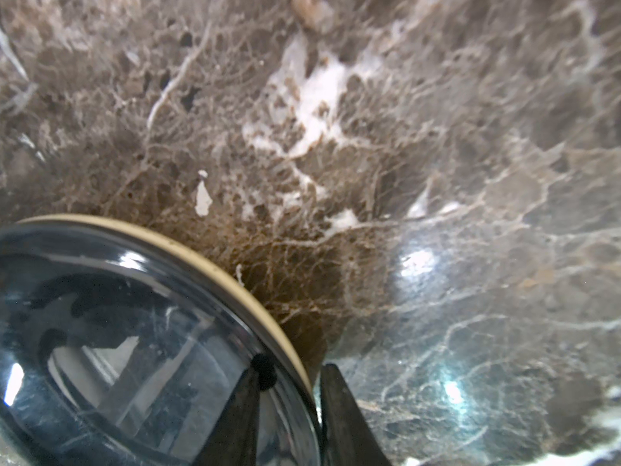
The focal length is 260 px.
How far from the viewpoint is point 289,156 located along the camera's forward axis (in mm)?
80

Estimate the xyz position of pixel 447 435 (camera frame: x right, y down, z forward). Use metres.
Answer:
(0.056, 0.079, 0.113)

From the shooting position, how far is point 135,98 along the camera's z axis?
77 millimetres

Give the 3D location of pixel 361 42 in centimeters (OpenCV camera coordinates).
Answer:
(1.3, -4.7, 6.9)

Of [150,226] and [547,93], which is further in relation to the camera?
[150,226]

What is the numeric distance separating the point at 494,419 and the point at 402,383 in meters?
0.038

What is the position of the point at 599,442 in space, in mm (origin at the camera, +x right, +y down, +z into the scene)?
(108, 74, 107)

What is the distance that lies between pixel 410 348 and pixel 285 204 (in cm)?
6.8

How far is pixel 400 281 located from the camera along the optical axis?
0.091 metres

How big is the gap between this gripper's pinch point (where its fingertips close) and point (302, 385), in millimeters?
6

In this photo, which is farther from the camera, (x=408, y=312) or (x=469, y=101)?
(x=408, y=312)

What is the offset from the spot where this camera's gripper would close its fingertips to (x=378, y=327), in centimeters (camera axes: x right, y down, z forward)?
(3.3, -1.7, 0.4)

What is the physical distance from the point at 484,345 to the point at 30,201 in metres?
0.176

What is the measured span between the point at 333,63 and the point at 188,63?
0.042 metres

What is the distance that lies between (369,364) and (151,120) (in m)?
0.113

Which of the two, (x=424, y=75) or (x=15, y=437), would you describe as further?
(x=15, y=437)

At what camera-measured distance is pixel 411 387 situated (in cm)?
10.6

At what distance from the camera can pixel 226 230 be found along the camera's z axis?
90mm

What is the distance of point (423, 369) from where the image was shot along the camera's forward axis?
10.3cm

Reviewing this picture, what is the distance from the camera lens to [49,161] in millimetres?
87

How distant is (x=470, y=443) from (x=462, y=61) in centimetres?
13.3

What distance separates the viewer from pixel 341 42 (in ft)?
0.228

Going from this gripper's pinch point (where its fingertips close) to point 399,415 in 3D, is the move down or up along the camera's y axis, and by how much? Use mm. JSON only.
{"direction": "down", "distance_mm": 21}

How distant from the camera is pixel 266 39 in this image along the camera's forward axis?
0.230ft

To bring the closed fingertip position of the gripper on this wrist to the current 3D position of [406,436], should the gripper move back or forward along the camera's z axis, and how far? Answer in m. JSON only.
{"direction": "forward", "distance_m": 0.021}
